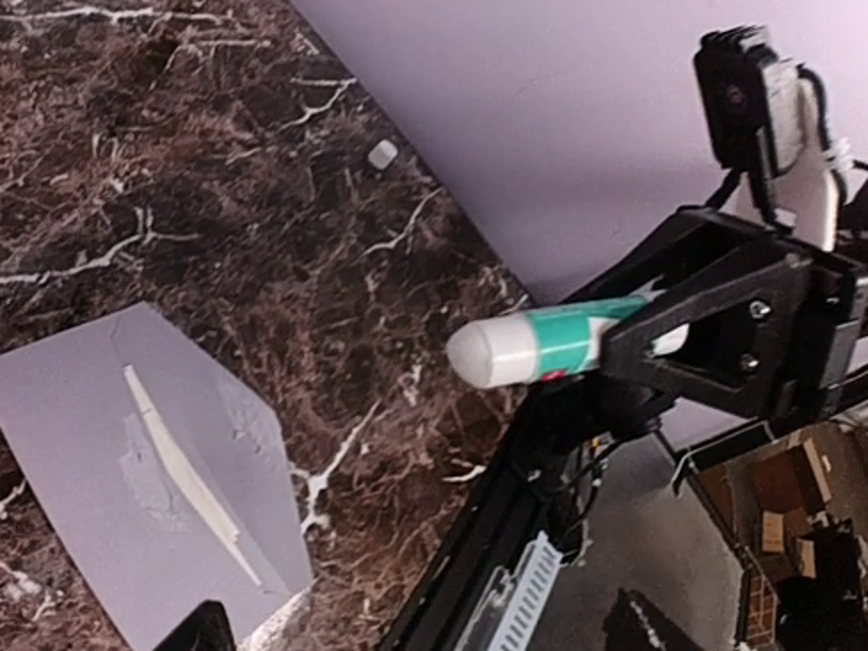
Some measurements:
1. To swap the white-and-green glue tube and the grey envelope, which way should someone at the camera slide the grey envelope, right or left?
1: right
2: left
1
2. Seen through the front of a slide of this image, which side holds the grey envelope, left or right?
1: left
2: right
1
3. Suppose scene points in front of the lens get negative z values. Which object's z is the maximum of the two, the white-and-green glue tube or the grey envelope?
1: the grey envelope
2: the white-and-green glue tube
2
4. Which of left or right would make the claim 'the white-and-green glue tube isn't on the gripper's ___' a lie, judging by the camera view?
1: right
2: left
1
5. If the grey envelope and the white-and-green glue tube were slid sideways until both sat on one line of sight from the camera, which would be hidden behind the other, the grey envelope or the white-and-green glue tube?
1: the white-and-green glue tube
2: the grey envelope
2
